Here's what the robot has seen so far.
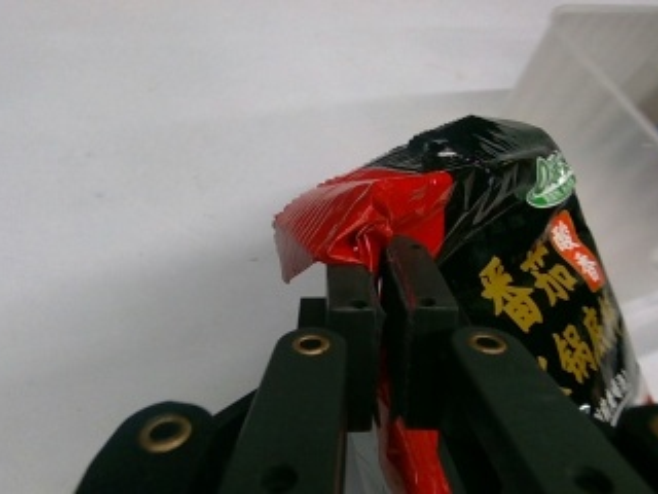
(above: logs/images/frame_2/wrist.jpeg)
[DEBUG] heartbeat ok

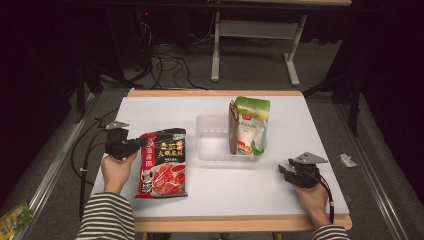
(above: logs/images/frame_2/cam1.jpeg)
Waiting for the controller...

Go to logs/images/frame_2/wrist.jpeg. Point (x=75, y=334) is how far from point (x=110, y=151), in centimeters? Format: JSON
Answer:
{"answer_cm": 10.0}
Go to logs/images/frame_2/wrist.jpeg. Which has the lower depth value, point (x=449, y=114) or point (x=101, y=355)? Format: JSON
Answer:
{"answer": "point (x=101, y=355)"}
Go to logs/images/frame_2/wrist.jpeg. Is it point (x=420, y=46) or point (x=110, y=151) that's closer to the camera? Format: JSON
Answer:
{"answer": "point (x=110, y=151)"}
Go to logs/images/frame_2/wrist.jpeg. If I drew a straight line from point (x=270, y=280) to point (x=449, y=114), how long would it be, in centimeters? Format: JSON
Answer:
{"answer_cm": 18.5}
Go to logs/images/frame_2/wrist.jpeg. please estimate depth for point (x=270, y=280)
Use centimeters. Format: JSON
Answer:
{"answer_cm": 21.5}
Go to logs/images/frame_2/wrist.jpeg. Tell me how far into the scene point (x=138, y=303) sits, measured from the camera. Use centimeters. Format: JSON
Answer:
{"answer_cm": 19.5}
